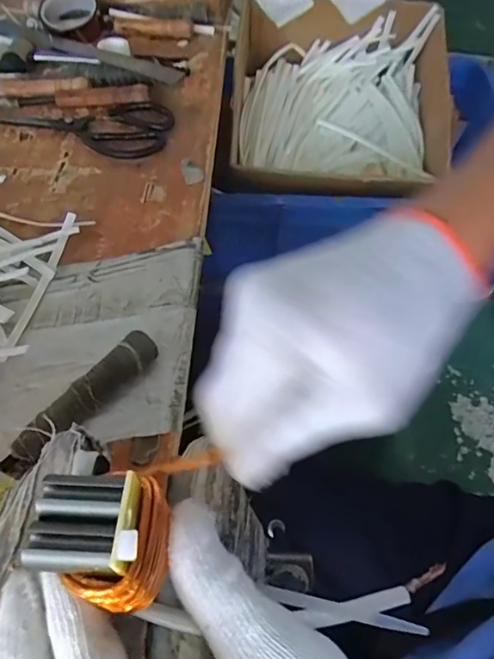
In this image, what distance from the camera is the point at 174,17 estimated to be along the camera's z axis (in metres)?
0.833

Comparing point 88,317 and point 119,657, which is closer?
point 119,657

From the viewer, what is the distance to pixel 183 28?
0.812 metres

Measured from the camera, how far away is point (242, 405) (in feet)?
0.655

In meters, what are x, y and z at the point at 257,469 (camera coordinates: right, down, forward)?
(0.005, 0.060, 0.210)

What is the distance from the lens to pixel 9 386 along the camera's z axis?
1.306ft

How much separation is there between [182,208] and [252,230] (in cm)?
20.9

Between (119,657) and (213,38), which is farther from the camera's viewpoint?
(213,38)

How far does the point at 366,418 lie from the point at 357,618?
10.0 cm

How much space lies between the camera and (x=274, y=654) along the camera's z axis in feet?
0.582

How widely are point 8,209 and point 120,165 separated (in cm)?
14.0

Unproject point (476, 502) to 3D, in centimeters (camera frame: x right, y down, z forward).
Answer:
(24.1, 18.2, 51.5)

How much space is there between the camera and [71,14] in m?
0.831

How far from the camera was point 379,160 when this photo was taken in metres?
0.853

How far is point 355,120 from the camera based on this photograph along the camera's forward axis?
88.2 cm

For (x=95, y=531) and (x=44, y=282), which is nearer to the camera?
(x=95, y=531)

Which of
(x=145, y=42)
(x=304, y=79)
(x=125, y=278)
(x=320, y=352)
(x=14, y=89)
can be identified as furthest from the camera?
(x=304, y=79)

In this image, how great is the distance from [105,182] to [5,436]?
0.319 metres

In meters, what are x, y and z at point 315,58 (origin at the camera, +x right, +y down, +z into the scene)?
(0.132, -0.525, 0.954)

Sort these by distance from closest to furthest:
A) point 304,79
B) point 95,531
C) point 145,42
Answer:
point 95,531 < point 145,42 < point 304,79

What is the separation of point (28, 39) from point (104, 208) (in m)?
0.417

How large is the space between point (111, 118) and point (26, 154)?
121 millimetres

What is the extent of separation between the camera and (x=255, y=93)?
893 mm
